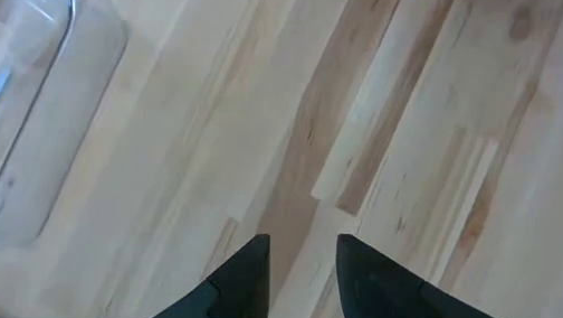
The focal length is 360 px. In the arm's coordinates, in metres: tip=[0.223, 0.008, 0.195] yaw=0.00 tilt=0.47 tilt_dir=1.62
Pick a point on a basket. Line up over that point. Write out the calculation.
Basket: at (15, 130)
Spot straight below the gripper: (294, 240)
Offset right in the image ≈ -0.253 m
Offset up in the image ≈ 0.099 m
Image right, in the arm's axes = (cos(yaw), sin(yaw)) = (cos(0.00), sin(0.00)) = (1.000, 0.000)
Image up, in the arm's axes = (-sin(yaw), cos(yaw)) = (0.000, 1.000)
Move = offset right × image right + offset up × image up = -0.253 × (1.000, 0.000) + 0.099 × (0.000, 1.000) = (-0.253, 0.099) m
New position = tip + move = (0.223, 0.008) + (-0.253, 0.099) = (-0.030, 0.107) m
Length of the move = √((-0.253)² + 0.099²) = 0.272 m
Lined up already (within 0.02 m)? 0.272 ≥ 0.02, so no
